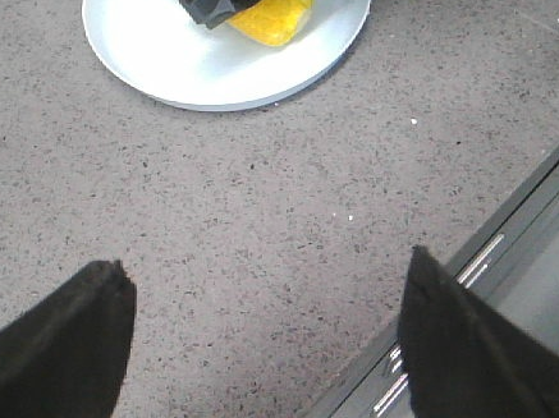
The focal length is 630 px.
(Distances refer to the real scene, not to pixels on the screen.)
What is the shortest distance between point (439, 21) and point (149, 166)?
20.0 centimetres

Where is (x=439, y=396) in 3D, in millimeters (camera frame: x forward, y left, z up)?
(104, -26, -30)

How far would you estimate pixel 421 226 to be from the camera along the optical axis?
326 mm

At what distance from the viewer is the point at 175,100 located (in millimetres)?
351

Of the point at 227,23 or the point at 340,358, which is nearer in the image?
the point at 340,358

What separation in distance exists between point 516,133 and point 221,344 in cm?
19.4

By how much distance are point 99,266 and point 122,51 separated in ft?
0.997

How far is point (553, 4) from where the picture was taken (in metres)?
0.386

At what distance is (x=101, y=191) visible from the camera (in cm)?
34.9

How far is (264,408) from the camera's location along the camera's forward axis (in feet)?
0.956

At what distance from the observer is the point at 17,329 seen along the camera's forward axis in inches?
3.46

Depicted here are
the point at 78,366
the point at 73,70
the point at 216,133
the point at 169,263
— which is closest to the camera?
the point at 78,366

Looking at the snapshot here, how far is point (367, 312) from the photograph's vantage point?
1.010ft

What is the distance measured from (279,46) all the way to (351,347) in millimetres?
188

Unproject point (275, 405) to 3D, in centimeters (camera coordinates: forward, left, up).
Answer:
(29.2, 0.2, -8.9)

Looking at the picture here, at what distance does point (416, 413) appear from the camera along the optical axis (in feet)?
0.376

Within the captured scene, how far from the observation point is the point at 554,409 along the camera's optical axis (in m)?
0.074

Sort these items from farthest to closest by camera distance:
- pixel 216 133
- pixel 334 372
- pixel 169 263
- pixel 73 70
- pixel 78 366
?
pixel 73 70 > pixel 216 133 > pixel 169 263 > pixel 334 372 > pixel 78 366

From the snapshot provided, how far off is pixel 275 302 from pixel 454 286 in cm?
21.4

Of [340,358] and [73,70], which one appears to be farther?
[73,70]

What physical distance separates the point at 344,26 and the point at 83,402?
0.323 m

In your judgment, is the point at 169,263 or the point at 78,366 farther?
the point at 169,263

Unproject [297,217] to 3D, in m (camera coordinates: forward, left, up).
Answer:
(0.333, -0.009, -0.005)
